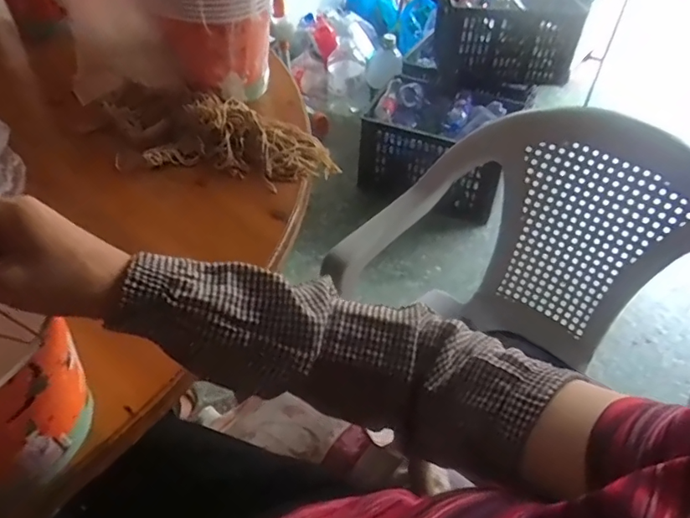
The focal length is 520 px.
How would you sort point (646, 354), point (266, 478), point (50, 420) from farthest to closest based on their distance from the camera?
1. point (646, 354)
2. point (266, 478)
3. point (50, 420)

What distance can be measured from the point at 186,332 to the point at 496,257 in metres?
0.742

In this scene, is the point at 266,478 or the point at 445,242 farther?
the point at 445,242

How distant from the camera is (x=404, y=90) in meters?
1.717

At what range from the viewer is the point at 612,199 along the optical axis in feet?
2.692

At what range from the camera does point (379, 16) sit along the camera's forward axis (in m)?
2.575

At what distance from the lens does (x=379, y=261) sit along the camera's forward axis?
164.5 centimetres

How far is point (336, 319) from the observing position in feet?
1.158

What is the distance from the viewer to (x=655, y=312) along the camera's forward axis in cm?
148.2

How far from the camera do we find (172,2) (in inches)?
27.76

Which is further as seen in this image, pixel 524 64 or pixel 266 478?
pixel 524 64

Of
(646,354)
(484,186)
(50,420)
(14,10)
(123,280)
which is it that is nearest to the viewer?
(123,280)

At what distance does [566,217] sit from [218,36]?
0.617 meters

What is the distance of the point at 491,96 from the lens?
182.4cm

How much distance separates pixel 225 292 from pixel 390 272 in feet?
4.266

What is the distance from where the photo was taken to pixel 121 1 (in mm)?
694

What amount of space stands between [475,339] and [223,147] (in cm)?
45.1

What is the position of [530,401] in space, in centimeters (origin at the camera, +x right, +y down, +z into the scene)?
(10.9, 8.3, 30.0)

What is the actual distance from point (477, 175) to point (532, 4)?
107.0cm

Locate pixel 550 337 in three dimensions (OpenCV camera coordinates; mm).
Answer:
(378, 144, 944)

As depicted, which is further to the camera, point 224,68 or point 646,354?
point 646,354

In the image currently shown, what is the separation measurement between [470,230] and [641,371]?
0.661 meters

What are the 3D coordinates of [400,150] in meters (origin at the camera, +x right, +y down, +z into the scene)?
(0.185, -0.358, 1.709)
